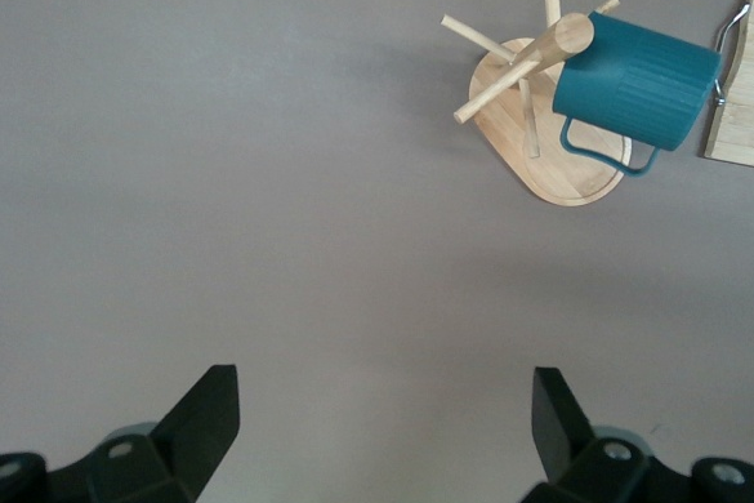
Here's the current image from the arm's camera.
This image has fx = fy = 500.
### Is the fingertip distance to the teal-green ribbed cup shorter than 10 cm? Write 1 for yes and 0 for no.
0

